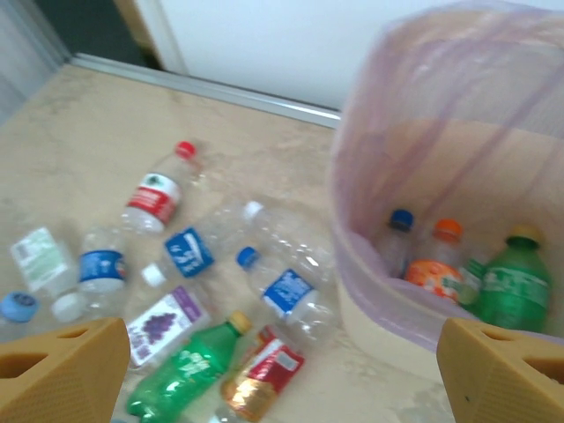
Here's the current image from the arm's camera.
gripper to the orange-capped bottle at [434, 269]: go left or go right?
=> Right
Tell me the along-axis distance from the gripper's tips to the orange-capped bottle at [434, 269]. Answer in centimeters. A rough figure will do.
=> 23 cm
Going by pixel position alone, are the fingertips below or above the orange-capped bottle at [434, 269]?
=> Below
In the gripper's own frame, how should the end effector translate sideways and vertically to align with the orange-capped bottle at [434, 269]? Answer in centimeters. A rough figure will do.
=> 16 cm to the right, 15 cm down
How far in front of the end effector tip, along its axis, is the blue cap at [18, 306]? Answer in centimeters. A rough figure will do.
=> 19 cm
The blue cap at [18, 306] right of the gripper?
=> No
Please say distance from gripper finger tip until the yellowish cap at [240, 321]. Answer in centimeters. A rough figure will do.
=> 34 cm
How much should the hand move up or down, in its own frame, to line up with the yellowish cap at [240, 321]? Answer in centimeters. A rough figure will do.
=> 24 cm down
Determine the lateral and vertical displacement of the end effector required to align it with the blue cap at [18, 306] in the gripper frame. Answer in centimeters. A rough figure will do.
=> 26 cm to the left, 16 cm down
